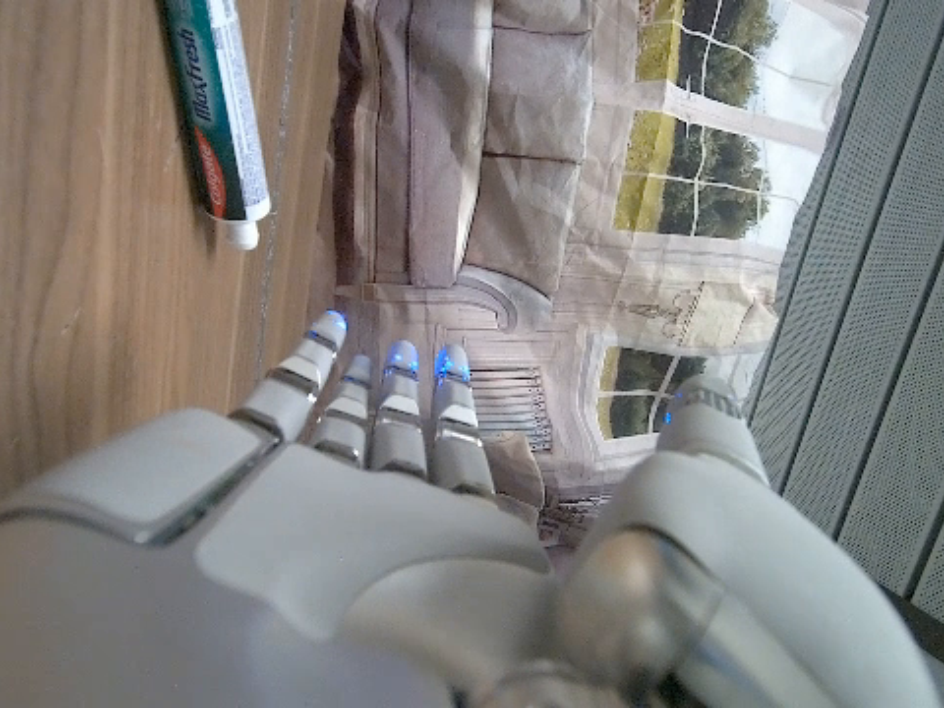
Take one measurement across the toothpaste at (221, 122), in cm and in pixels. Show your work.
Real span ~ 3.5 cm
Edges: (185, 129), (254, 117)
Apparent span = sqrt((254 - 185)**2 + (129 - 117)**2) = 70 px
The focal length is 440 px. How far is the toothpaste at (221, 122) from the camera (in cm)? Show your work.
Distance = focal length * real span / apparent span = 440 * 3.5 / 70 = 22.0 cm
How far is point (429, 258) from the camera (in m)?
0.652
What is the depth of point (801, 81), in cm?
72.3
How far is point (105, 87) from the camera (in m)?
0.165
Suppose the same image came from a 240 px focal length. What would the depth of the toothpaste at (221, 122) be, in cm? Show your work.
Distance = focal length * real span / apparent span = 240 * 3.5 / 70 = 12.0 cm
